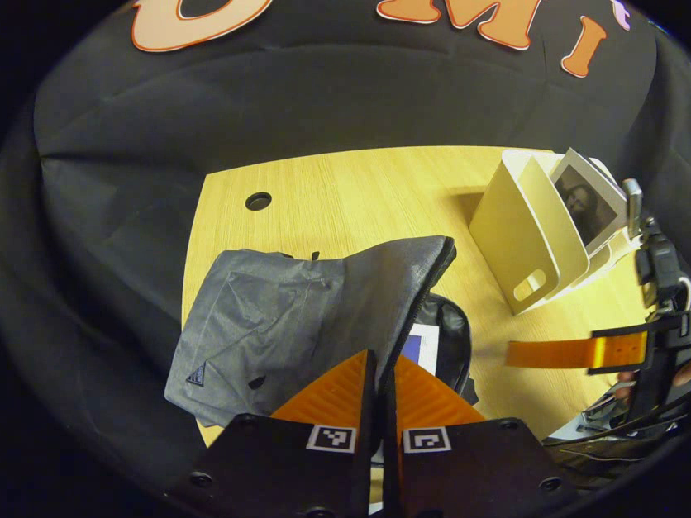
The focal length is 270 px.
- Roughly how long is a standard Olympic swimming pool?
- 50 metres
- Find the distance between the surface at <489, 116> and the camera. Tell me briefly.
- 53.9 centimetres from the camera.
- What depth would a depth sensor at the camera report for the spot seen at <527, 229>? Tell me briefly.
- It's 32.3 centimetres away.
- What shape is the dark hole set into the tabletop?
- The hole in the tabletop is round.
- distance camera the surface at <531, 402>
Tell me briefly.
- Looks like 28.6 centimetres.
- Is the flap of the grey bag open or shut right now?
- Open, being lifted
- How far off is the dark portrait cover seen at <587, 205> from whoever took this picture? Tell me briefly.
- It's roughly 28.3 centimetres from the lens.
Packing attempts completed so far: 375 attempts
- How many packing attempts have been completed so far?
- 375 attempts
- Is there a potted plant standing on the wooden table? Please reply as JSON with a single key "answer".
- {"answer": "no"}
